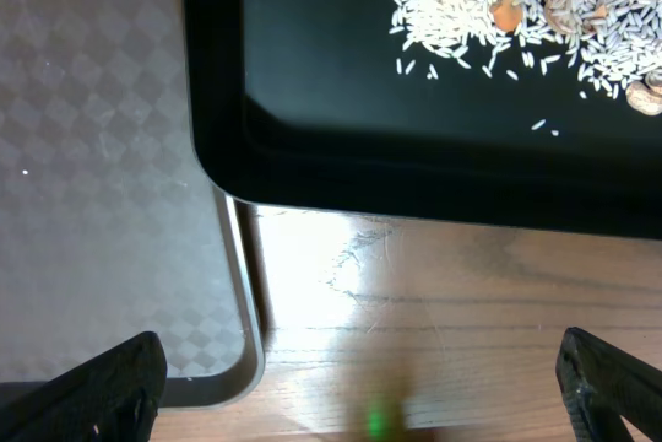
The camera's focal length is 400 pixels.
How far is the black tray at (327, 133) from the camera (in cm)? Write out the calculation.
Actual span ≈ 7.7 cm
Opposite edges: (458, 219), (474, 42)
Apparent span = √((474 − 458)² + (219 − 42)²) = 178 px
Distance = focal length × actual span ÷ apparent span = 400 × 7.7 ÷ 178 = 17.3 cm
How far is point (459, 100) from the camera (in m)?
0.184
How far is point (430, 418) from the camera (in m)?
0.283
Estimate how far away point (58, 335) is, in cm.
24.6
